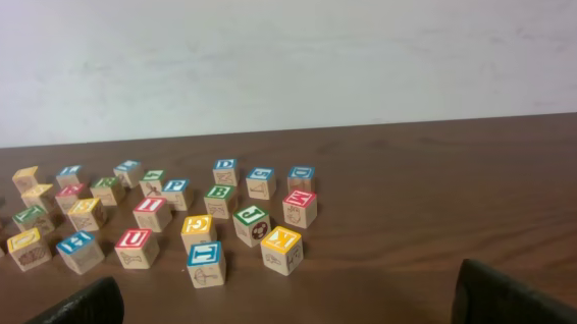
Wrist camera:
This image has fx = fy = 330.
After a quarter turn counterclockwise, is the yellow block located at 24,238 below or above the green-faced cube located at 252,219?
Answer: Below
In the camera view, is neither 'the gripper is left of the yellow block located at 24,238' nor 'the yellow block located at 24,238 is right of the gripper' false?
Answer: No
